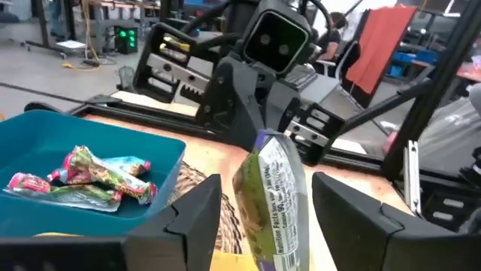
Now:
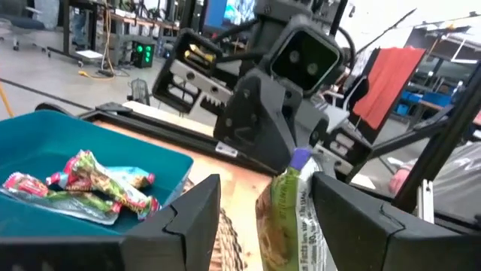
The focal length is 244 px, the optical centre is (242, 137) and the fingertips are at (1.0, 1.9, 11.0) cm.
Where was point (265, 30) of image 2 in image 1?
[238, 12]
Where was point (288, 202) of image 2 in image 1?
[256, 178]
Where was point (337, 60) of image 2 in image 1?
[306, 39]
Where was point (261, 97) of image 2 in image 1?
[234, 83]
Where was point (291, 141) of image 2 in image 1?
[261, 123]
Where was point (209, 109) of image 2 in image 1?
[189, 97]
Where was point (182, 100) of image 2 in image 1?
[163, 91]
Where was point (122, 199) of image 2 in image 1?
[122, 188]
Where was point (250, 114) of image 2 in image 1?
[226, 99]
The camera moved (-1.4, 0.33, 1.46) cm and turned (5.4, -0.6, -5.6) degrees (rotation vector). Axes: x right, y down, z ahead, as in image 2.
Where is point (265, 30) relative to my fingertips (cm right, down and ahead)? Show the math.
Match in image 1: (238, 12)
Lens distortion: small
With the camera's turn undone = (238, 12) rotated by (-5.4, 0.6, 5.6) degrees = (251, 40)
Shift in x = 251 - 265 = -14 px
Pixels from centre = 251 - 242 = 9 px
Depth = (focal length · move right - pixels from centre · move ahead) / shift = (244 · (-1.4) - 9 · 1.46) / (-14) = (-341.6 - 13.14) / (-14) = -354.74 / (-14) = 25.3 cm
Right of the camera = (x - centre x) · depth / focal length = (265 - 242) · 25.3 / 244 = 2.4 cm
Down from the camera = (y - centre y) · depth / focal length = (30 - 137) · 25.3 / 244 = -11.1 cm
Offset = (right, down, depth) - fingertips = (2.4, -11.1, 25.3) - (1.0, 1.9, 11.0) = (1.4, -13.0, 14.3) cm
Is that point where the fingertips would close? no
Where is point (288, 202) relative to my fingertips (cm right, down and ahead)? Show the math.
Match in image 1: (256, 178)
Lens distortion: small
With the camera's turn undone = (256, 178) rotated by (-5.4, 0.6, 5.6) degrees = (254, 203)
Shift in x = 254 - 288 = -34 px
Pixels from centre = 254 - 242 = 12 px
Depth = (focal length · move right - pixels from centre · move ahead) / shift = (244 · (-1.4) - 12 · 1.46) / (-34) = (-341.6 - 17.52) / (-34) = -359.12 / (-34) = 10.6 cm
Right of the camera = (x - centre x) · depth / focal length = (288 - 242) · 10.6 / 244 = 2.0 cm
Down from the camera = (y - centre y) · depth / focal length = (202 - 137) · 10.6 / 244 = 2.8 cm
Offset = (right, down, depth) - fingertips = (2.0, 2.8, 10.6) - (1.0, 1.9, 11.0) = (1.0, 0.9, -0.4) cm
Is that point where the fingertips would close? yes
